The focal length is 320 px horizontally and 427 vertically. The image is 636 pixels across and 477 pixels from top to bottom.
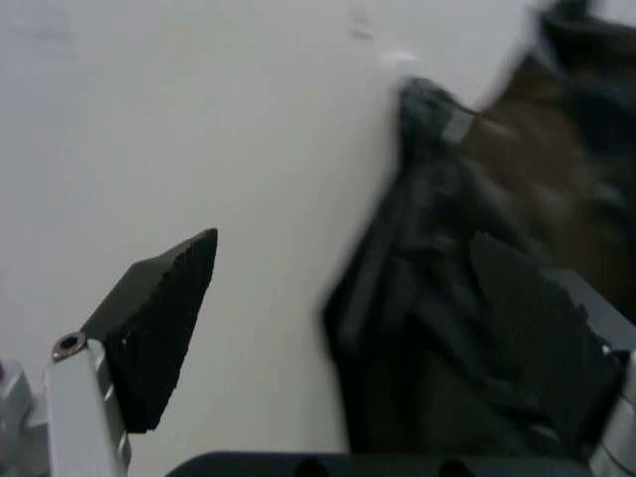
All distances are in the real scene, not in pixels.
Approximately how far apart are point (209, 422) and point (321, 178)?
203mm

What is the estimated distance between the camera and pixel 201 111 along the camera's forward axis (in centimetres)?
28.1

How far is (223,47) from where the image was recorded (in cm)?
28.9

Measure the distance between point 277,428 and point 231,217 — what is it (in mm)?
160

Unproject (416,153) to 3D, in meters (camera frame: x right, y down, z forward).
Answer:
(0.109, -0.072, 0.350)

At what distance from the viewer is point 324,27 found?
0.336 metres

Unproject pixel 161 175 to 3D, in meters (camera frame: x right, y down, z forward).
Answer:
(-0.129, -0.041, 0.267)

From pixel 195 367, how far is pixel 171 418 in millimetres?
36

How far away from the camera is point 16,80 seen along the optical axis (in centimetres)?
22.4

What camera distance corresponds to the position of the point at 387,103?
37.5 centimetres

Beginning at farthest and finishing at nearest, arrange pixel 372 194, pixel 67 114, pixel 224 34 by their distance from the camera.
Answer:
pixel 372 194 → pixel 224 34 → pixel 67 114

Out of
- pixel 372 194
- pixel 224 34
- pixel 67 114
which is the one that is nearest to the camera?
pixel 67 114

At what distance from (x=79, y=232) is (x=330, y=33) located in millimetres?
270

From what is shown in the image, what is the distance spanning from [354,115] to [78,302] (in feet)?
0.933

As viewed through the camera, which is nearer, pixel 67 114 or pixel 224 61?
pixel 67 114

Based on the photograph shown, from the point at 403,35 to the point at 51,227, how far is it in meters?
0.380

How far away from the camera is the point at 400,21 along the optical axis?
38.4 centimetres

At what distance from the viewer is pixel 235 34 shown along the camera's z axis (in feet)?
0.965

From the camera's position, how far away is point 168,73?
0.269 metres

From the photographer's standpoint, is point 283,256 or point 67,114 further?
point 283,256

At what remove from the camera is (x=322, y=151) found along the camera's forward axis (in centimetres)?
33.5

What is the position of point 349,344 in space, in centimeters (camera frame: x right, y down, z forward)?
(3.1, 7.3, 30.6)
